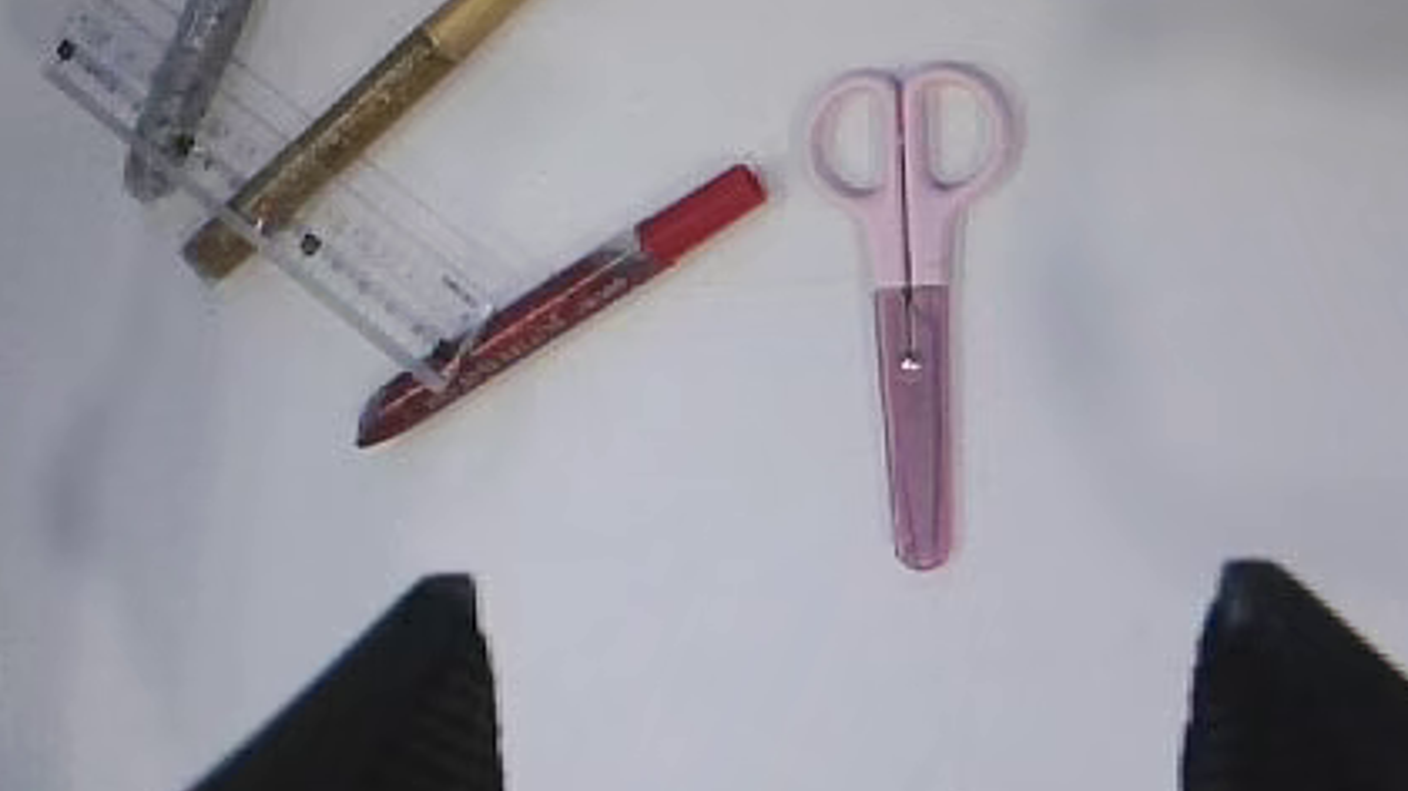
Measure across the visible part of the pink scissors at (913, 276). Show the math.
Physical size ~ 12.3 cm
Opposite edges: (913, 72), (913, 568)
Size in pixels = 568 - 72 = 496 px
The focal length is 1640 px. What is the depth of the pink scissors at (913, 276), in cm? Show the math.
Distance = focal length * physical size / size in pixels = 1640 * 12.3 / 496 = 40.7 cm
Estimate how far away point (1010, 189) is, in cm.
40.2
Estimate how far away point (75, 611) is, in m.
0.49
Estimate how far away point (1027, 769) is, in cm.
39.5
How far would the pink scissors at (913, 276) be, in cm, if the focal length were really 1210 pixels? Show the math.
Distance = focal length * physical size / size in pixels = 1210 * 12.3 / 496 = 30.0 cm
